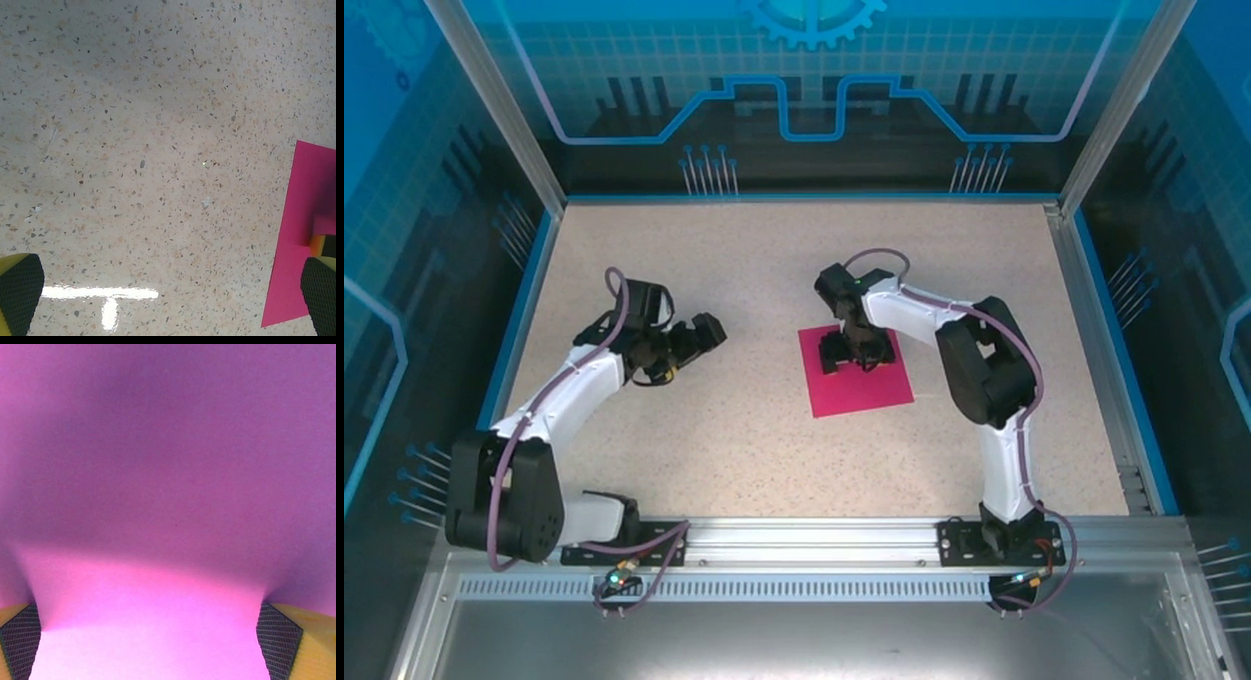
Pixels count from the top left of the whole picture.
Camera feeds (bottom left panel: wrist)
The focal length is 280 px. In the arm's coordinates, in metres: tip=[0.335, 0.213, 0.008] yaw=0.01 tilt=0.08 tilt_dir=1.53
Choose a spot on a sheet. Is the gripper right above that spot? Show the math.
Sheet: at (143, 484)
Going straight down, the gripper lands at: (148, 616)
Error right in the image ~ -0.001 m
Error up in the image ~ 0.046 m
Image right, in the arm's axes = (cos(yaw), sin(yaw)) = (cos(0.01), sin(0.01)) = (1.000, 0.010)
Image up, in the arm's axes = (-sin(yaw), cos(yaw)) = (-0.010, 1.000)
Move = error right * image right + error up * image up = -0.001 * (1.000, 0.010) + 0.046 * (-0.010, 1.000) = (-0.001, 0.046) m
Target = tip + move = (0.335, 0.213) + (-0.001, 0.046) = (0.334, 0.259) m
Distance to move = sqrt((-0.001)**2 + 0.046**2) = 0.046 m
Lined up (within 0.02 m)? 0.046 >= 0.02, so no
